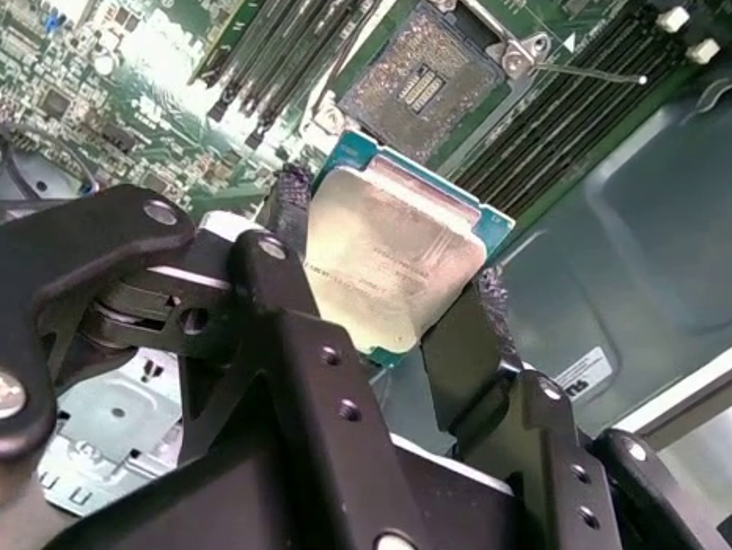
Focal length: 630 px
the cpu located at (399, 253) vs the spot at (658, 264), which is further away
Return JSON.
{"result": "spot at (658, 264)"}
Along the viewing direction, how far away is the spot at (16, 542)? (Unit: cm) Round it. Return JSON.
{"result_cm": 6}
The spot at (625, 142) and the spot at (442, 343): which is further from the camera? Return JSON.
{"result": "spot at (625, 142)"}
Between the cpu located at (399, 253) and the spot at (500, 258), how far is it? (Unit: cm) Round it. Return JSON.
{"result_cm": 20}
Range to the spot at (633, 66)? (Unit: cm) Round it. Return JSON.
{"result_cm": 28}
